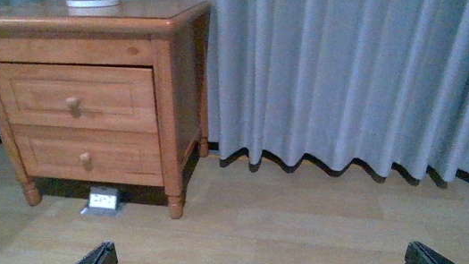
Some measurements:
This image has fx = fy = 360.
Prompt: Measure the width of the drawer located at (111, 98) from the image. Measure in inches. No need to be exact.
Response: about 6 inches

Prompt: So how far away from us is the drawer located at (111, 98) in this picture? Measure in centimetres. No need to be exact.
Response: about 78 centimetres

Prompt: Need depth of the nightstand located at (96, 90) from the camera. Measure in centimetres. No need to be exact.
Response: about 78 centimetres

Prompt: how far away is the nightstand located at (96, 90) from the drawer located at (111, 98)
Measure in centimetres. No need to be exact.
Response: about 4 centimetres

